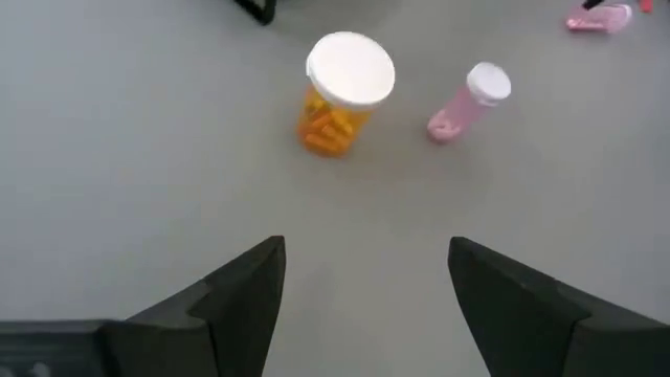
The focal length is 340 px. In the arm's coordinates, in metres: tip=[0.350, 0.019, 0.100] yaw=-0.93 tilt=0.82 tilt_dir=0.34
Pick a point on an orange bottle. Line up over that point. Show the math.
Orange bottle: at (336, 118)
Going straight down, the gripper lands at: (306, 290)
Error right in the picture ≈ 0.002 m
Error up in the picture ≈ 0.082 m
Picture right, in the arm's axes = (cos(yaw), sin(yaw)) = (cos(-0.93), sin(-0.93)) = (0.598, -0.802)
Picture up, in the arm's axes = (-sin(yaw), cos(yaw)) = (0.802, 0.598)
Move = error right * picture right + error up * picture up = 0.002 * (0.598, -0.802) + 0.082 * (0.802, 0.598) = (0.067, 0.047) m
Goal = tip + move = (0.350, 0.019) + (0.067, 0.047) = (0.417, 0.066) m
Length of the move = sqrt(0.067^2 + 0.047^2) = 0.082 m
Already lined up (within 0.02 m)? 0.082 >= 0.02, so no
